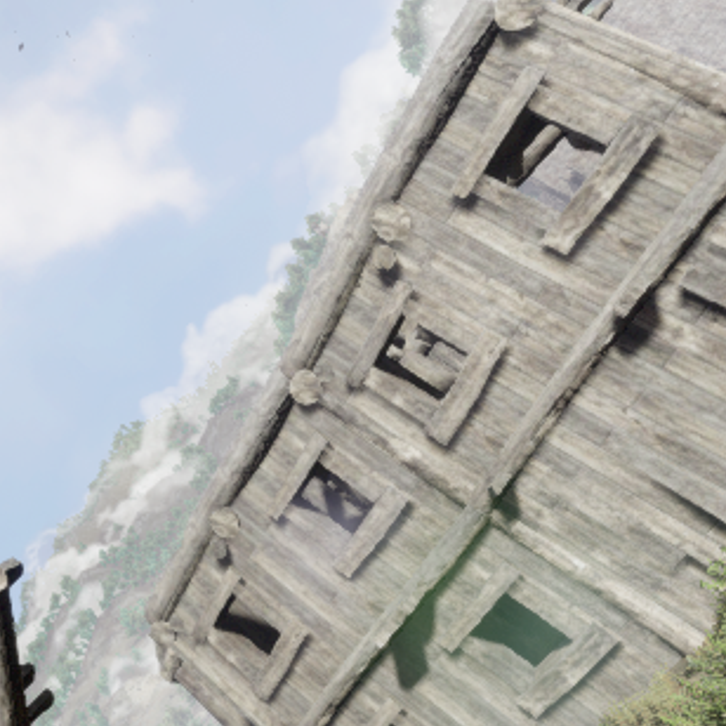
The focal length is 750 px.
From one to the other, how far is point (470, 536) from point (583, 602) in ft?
4.62

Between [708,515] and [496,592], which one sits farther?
[496,592]

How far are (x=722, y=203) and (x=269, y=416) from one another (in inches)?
204

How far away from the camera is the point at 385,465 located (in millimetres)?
9415

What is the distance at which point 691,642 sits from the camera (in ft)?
27.6

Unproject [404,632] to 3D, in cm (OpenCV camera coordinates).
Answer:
(52, 346, 945)

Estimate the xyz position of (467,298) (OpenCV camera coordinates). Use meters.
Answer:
(1.08, -0.64, 9.00)

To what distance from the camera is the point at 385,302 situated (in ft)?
30.2

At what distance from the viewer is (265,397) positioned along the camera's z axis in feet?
32.3

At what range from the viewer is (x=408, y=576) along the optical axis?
942 cm

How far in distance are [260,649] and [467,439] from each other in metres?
5.13

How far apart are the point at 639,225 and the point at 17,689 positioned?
8.21 meters

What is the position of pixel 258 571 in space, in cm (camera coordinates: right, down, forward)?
(-144, 289, 1005)

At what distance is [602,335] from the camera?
27.9ft

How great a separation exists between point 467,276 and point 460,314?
16.1 inches

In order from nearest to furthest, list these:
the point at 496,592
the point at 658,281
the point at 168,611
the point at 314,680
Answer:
the point at 658,281 → the point at 496,592 → the point at 314,680 → the point at 168,611

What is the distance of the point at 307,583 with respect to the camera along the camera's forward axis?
9.83 metres

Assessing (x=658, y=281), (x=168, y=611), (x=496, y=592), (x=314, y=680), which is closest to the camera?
(x=658, y=281)

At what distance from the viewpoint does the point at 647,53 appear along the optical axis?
8.38 meters

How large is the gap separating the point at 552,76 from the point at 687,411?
3.61m

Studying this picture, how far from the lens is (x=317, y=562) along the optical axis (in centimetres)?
977

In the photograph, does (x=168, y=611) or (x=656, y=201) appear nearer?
(x=656, y=201)
